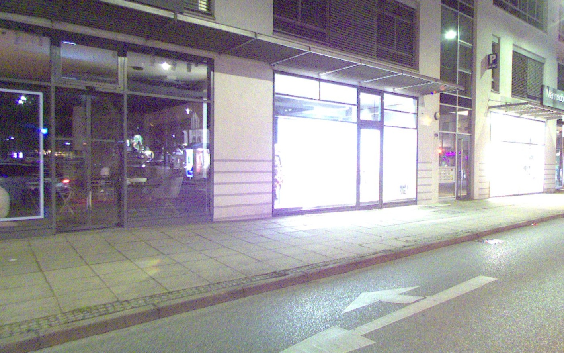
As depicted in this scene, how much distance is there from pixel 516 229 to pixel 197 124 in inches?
345

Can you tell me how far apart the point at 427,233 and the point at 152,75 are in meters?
7.82

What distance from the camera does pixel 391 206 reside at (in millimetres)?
12335

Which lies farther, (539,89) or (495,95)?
(539,89)

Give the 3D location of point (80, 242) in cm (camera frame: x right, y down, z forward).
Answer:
(-321, 100, 643)

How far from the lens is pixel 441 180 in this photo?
1441 centimetres

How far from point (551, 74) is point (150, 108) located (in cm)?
1972

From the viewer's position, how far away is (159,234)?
23.5ft

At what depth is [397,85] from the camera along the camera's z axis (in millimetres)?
12167

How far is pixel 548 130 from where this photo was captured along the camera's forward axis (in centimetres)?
1993

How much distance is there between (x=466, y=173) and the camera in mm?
16076

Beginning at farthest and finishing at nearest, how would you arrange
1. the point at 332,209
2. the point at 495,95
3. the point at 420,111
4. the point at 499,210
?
the point at 495,95, the point at 420,111, the point at 499,210, the point at 332,209

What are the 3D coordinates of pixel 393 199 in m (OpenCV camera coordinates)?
(3.58, 0.71, 12.60)

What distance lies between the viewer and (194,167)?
11.6 m

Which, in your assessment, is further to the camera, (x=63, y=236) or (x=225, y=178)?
(x=225, y=178)

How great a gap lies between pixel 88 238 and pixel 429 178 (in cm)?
1098

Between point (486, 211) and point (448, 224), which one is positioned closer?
point (448, 224)

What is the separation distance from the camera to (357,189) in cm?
1154

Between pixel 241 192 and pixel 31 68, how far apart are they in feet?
19.6

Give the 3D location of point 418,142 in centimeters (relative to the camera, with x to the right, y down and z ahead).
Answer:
(460, -109, 1322)

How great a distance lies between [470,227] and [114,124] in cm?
1189

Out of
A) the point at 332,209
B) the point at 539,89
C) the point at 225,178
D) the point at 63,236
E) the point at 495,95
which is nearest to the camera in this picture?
the point at 63,236

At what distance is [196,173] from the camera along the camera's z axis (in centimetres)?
1162
